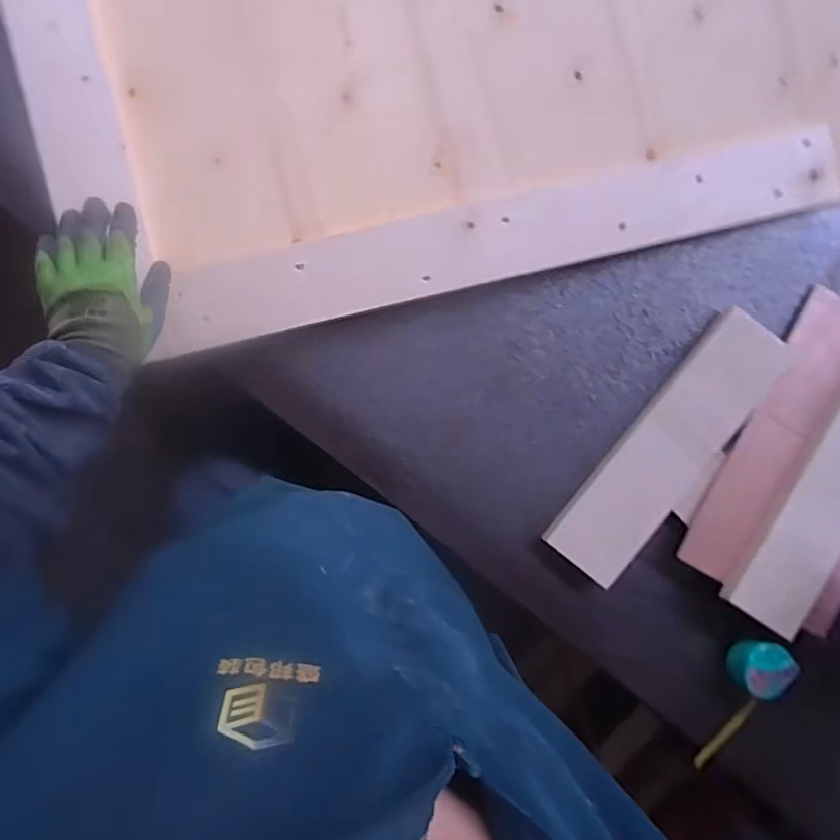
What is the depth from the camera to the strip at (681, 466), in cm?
69.5
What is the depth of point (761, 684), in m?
0.713
